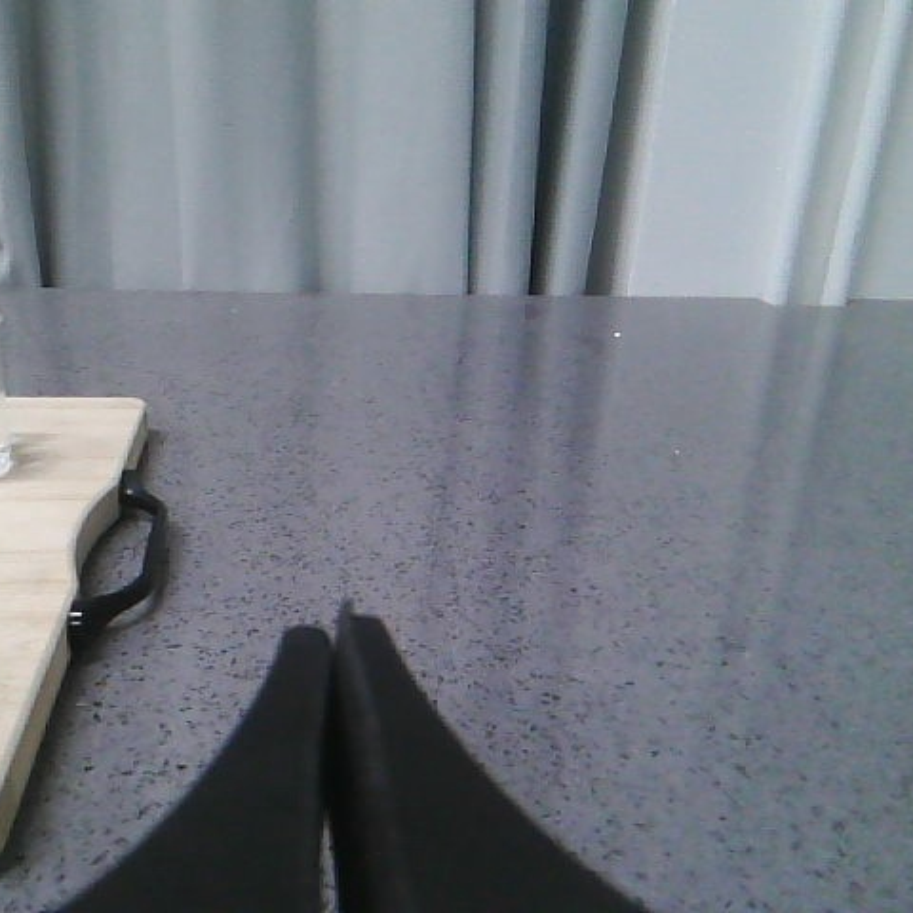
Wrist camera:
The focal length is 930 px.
### how much to nudge the hand left or right for the black handle at pixel (122,563)
Reply in plain English.
Probably 78 millimetres to the left.

### In the direction the fingers point, how far is the black handle at pixel (122,563) ahead of the jaws? Reply in plain English.
Approximately 208 millimetres.

